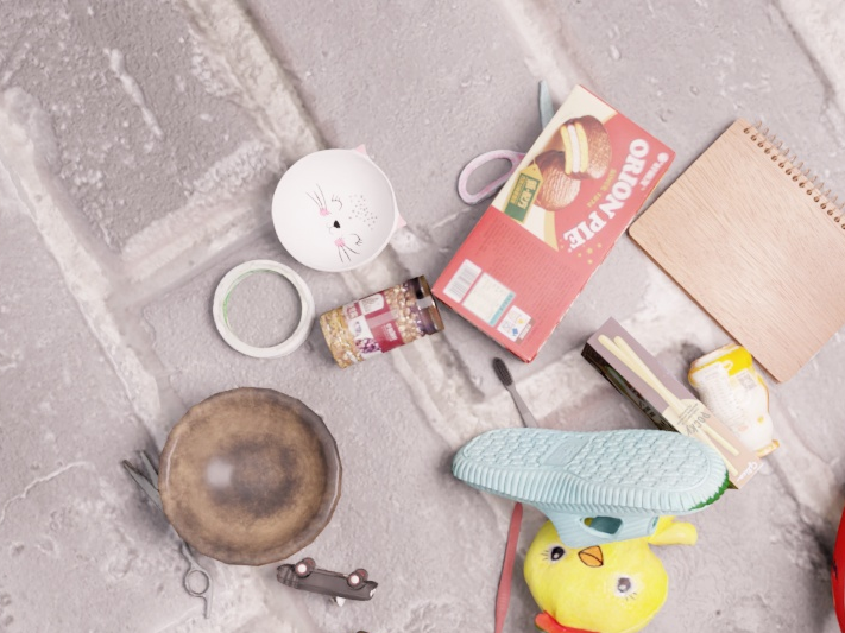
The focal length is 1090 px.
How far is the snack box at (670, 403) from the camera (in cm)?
100.0
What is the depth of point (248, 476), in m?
0.968
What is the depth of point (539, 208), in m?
0.983
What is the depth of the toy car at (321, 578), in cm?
101.9
